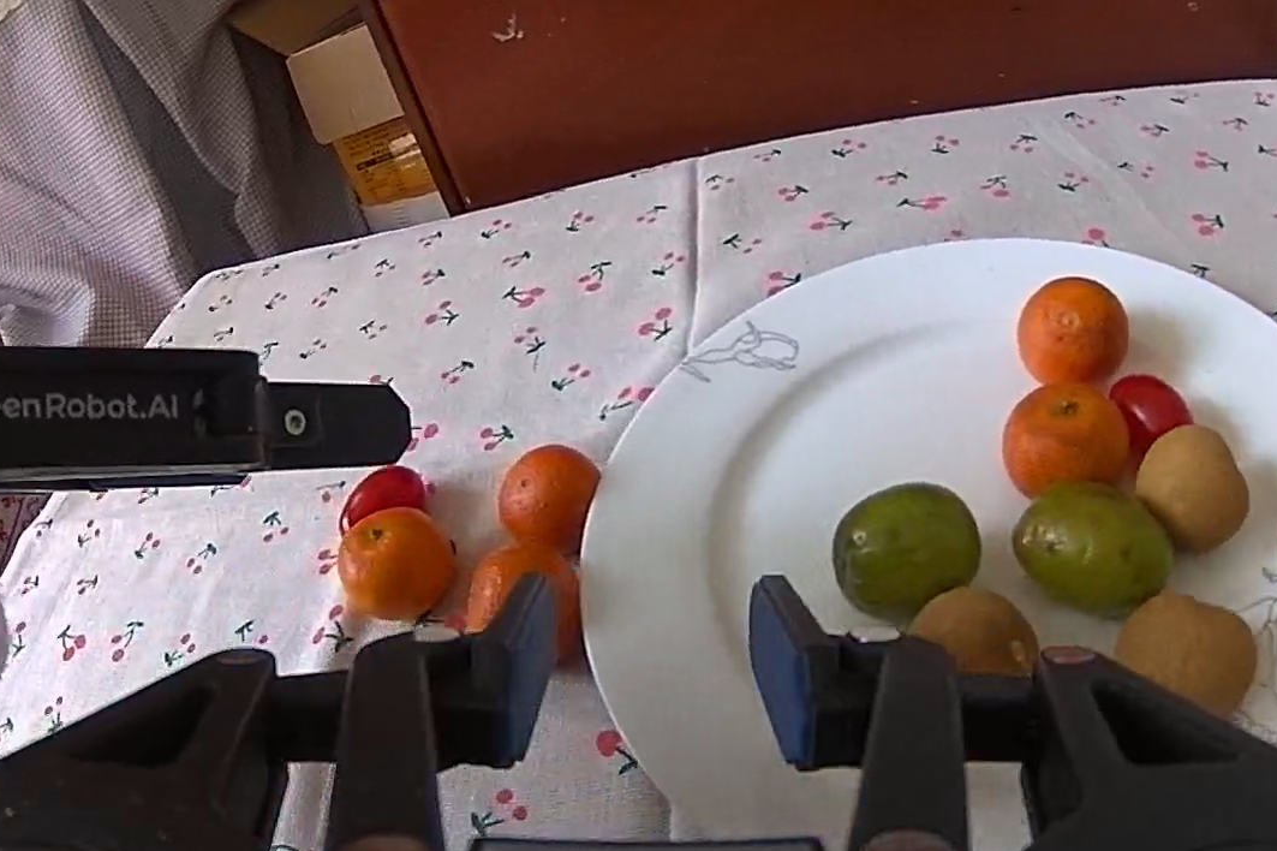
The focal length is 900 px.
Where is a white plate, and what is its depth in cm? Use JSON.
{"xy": [872, 376], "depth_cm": 24.9}
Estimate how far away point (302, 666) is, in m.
0.23
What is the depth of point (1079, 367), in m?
0.21
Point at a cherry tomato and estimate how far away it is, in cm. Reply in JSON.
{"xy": [399, 491], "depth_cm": 25.6}
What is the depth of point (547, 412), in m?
0.29
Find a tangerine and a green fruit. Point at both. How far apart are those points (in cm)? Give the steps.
Tangerine: at (1066, 430), depth ≈ 18.6 cm
Green fruit: at (906, 545), depth ≈ 17.6 cm
Gap across the image ≈ 4.7 cm
Depth gap = 18.6 - 17.6 = 1.0 cm
Straight-line distance = √(gap across the image² + depth gap²) = √(4.7² + 1.0²) = 4.8 cm
